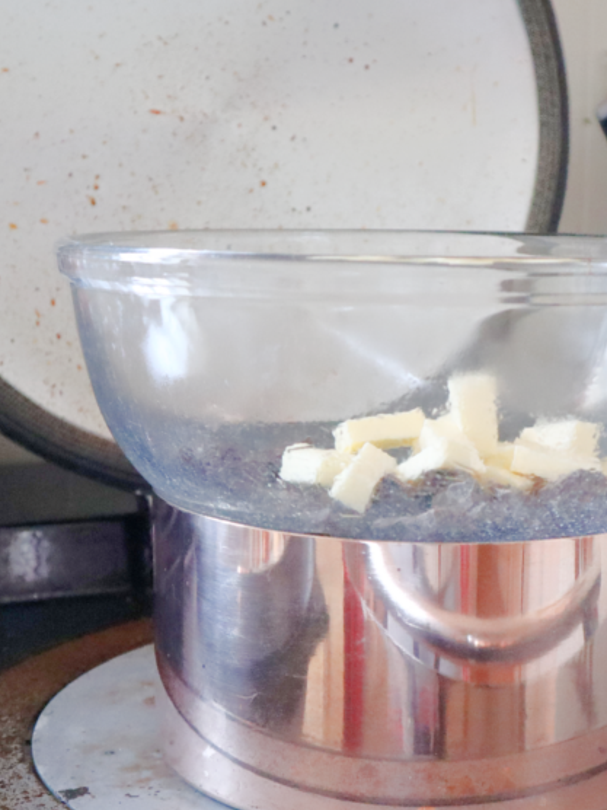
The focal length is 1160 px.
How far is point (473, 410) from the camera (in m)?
0.405
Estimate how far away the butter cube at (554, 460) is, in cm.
40.0
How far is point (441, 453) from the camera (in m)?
0.395
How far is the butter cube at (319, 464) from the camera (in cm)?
40.3
